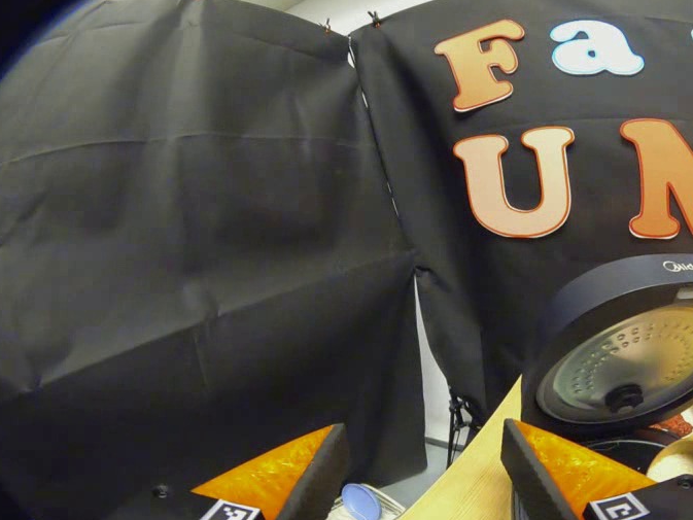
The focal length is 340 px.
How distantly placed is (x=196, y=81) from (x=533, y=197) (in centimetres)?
85.7

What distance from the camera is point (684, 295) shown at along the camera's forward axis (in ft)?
0.422

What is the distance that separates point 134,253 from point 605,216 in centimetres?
93.4

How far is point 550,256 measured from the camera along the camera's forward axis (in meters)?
0.696

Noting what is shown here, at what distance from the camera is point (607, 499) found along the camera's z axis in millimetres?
43

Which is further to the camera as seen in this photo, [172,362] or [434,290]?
[434,290]

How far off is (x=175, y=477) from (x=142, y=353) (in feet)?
0.979

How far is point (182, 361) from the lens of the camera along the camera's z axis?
1.591ft

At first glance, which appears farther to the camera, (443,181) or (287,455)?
(443,181)

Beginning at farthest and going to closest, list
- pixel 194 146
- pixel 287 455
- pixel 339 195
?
pixel 339 195 > pixel 194 146 > pixel 287 455

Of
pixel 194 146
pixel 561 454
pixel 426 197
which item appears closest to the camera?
pixel 561 454

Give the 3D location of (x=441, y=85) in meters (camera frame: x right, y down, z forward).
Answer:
(0.252, -0.611, 0.842)

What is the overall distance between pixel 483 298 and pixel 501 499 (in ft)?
2.262

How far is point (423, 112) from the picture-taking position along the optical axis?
3.039 ft

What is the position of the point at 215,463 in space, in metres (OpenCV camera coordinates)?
(-0.298, 0.450, 0.512)

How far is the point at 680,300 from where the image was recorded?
13.2 cm

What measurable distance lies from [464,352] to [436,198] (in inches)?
23.53

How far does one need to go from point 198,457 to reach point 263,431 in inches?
6.75

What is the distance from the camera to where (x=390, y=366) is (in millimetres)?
1025

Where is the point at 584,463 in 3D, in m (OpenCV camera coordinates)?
(0.079, 0.081, 0.070)

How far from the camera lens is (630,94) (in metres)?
0.439

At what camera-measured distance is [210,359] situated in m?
0.524

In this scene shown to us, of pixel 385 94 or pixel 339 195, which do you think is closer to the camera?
pixel 339 195
